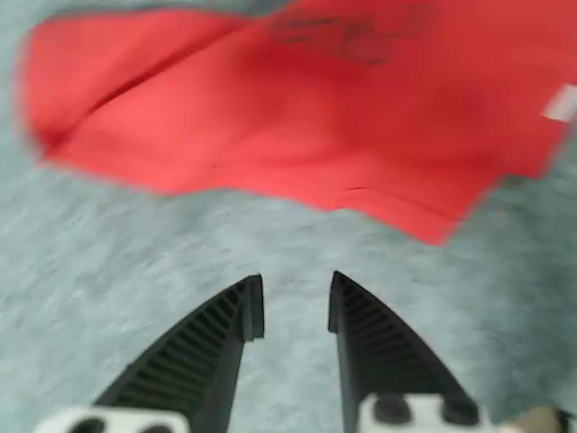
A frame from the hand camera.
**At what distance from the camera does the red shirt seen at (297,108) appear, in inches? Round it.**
8 in

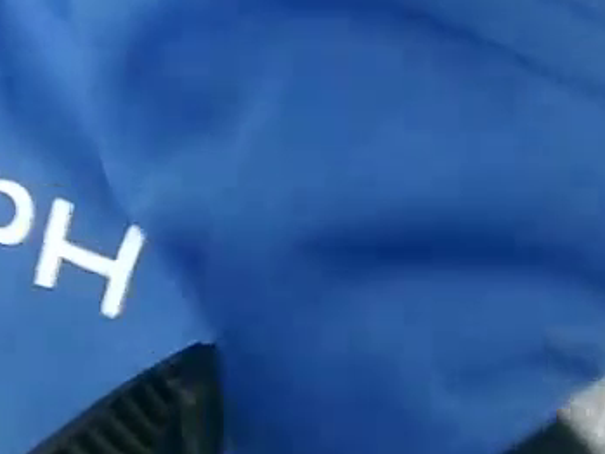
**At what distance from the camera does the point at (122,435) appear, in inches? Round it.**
4 in

